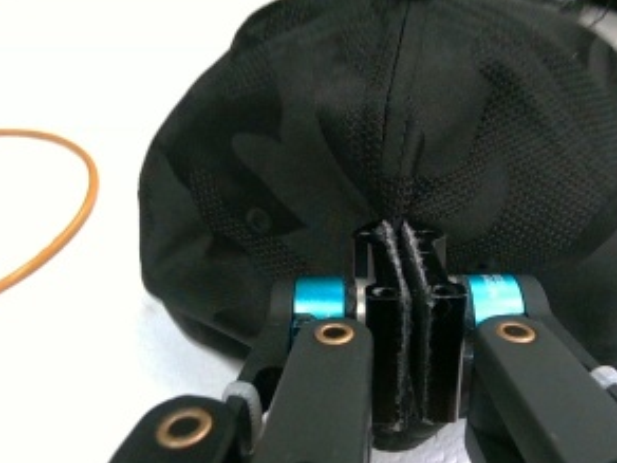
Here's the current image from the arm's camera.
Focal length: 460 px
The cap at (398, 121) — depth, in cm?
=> 11.4
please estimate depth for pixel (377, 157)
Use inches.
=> 4.5
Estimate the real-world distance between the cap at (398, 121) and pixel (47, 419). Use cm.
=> 15.9
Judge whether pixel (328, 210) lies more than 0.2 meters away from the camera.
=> no
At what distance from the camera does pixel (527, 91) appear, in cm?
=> 11.4
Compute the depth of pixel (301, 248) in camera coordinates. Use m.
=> 0.115
